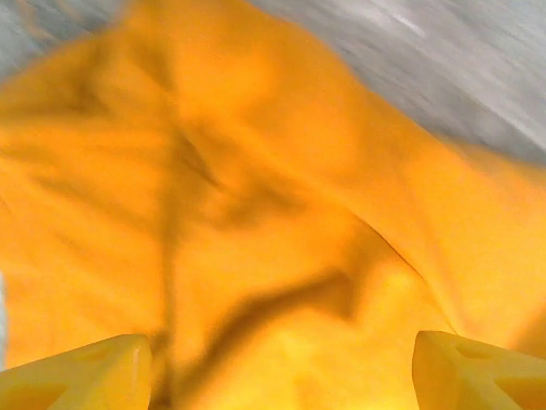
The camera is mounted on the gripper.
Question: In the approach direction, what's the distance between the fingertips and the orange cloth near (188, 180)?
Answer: Roughly 2.4 inches.

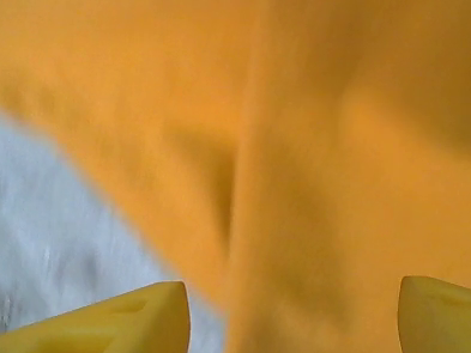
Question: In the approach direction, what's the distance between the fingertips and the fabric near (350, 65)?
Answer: Roughly 3.9 inches.

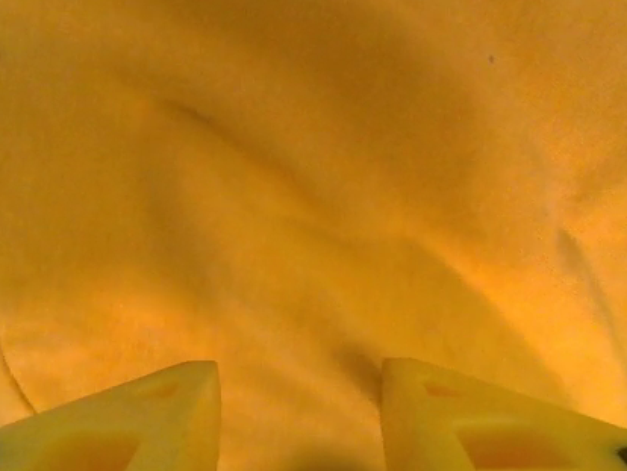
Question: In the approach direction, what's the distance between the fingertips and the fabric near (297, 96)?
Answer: Roughly 1.0 inches.

